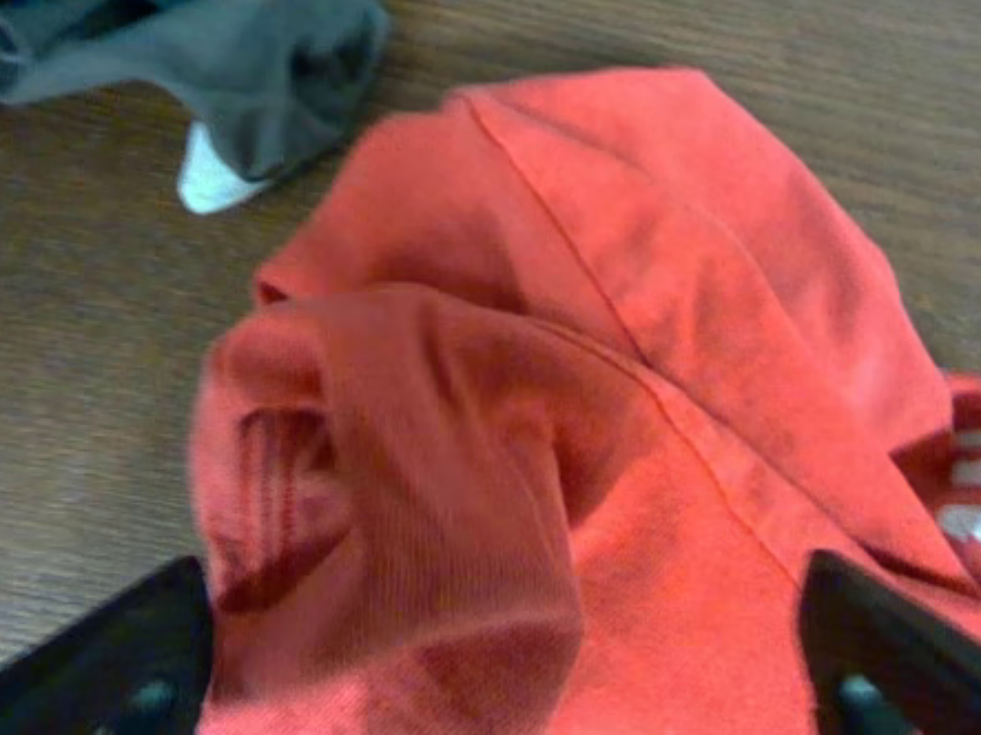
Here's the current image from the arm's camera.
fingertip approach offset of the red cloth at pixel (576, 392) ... 4.6 centimeters
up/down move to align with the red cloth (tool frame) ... up: 0.3 centimeters
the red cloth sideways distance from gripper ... right: 1.3 centimeters
